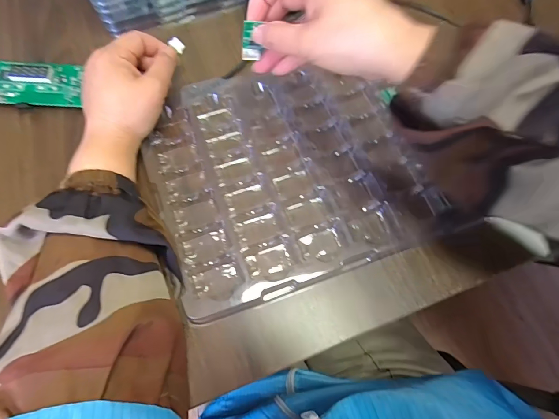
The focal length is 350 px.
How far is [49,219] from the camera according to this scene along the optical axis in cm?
22.3

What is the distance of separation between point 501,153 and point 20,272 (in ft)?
1.122

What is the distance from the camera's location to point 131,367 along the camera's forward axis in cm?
22.0

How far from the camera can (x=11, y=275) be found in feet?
0.823

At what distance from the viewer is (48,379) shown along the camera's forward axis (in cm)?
19.4

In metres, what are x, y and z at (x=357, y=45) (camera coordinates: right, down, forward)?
(0.049, -0.104, 0.222)

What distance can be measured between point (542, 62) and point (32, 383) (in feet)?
1.077

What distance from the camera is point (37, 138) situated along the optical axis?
0.323 metres

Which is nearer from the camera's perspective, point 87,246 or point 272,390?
point 87,246

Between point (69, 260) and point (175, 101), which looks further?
point (175, 101)

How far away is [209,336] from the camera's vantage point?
0.269 meters

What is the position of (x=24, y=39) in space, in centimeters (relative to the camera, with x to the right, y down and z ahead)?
(-26.9, -18.0, 36.4)

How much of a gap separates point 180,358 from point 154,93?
0.697 feet

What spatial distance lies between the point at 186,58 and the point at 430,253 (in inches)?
12.12

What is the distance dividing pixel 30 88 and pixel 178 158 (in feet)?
0.526

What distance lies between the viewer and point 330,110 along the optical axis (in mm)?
349

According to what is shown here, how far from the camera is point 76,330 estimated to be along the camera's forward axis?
0.205 meters

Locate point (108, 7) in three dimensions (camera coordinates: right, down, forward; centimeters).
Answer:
(-17.6, -20.8, 35.5)

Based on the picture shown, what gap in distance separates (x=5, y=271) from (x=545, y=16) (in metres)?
0.610

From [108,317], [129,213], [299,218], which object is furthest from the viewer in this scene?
[299,218]

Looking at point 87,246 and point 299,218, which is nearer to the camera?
point 87,246

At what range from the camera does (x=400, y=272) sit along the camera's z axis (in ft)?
0.988

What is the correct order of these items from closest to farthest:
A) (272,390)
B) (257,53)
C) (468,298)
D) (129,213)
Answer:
1. (129,213)
2. (257,53)
3. (272,390)
4. (468,298)
